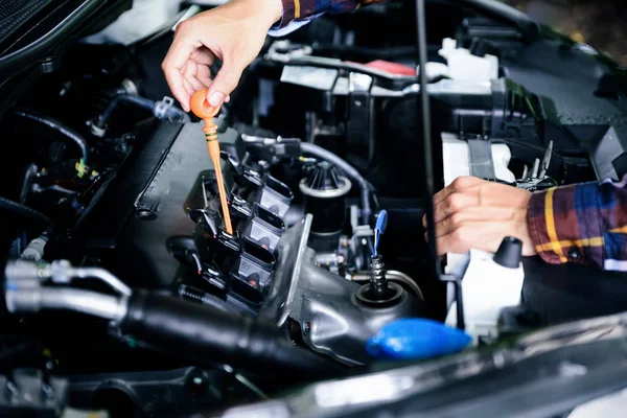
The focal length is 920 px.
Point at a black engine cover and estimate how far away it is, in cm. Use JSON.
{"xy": [153, 203], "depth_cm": 105.8}
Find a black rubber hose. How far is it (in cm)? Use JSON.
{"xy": [218, 338], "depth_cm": 82.1}
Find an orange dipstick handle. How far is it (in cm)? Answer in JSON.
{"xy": [212, 146], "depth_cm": 107.7}
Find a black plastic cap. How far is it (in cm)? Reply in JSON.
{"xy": [324, 178], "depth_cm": 129.3}
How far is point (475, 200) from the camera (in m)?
1.077
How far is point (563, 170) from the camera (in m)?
1.263
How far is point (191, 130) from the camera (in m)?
1.230
